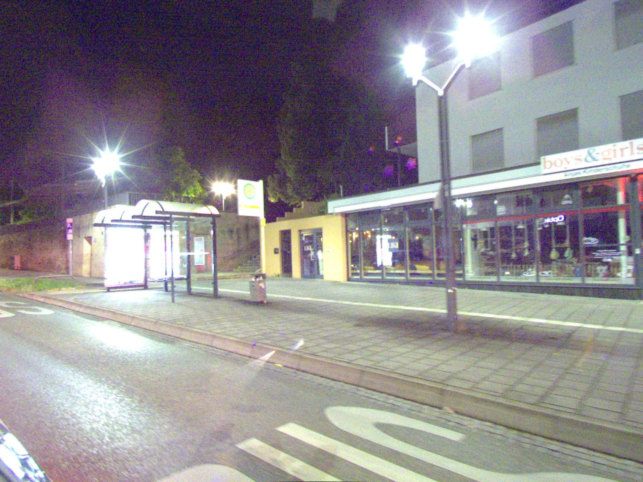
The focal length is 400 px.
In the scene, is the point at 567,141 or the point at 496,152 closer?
the point at 567,141

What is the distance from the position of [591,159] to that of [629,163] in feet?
2.46

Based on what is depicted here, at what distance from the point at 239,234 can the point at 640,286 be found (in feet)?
63.5

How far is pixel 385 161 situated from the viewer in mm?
24272

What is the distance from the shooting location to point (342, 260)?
16.4 metres

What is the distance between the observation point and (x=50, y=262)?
25.4m

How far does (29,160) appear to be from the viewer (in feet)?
170

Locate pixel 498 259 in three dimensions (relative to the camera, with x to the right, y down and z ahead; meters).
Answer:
(5.26, 0.53, 11.91)

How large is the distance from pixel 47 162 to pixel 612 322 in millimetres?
62263

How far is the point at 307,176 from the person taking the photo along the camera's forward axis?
30228mm

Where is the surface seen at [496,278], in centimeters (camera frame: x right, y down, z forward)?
(525, 109, 1204)

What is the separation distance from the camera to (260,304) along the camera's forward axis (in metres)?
10.5

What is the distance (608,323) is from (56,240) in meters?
28.3

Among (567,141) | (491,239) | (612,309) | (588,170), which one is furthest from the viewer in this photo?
(567,141)

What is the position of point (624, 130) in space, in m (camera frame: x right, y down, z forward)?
(9.44, -3.33, 12.46)

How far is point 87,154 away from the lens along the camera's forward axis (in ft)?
175

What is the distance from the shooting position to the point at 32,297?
42.7 ft

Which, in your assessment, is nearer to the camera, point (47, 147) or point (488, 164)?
point (488, 164)

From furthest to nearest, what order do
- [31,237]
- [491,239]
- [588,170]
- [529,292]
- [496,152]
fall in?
1. [31,237]
2. [496,152]
3. [491,239]
4. [529,292]
5. [588,170]

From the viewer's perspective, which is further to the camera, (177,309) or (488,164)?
(488,164)

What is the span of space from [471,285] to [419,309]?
4204 millimetres

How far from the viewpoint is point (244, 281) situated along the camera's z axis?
704 inches

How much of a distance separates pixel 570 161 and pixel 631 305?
3549 millimetres
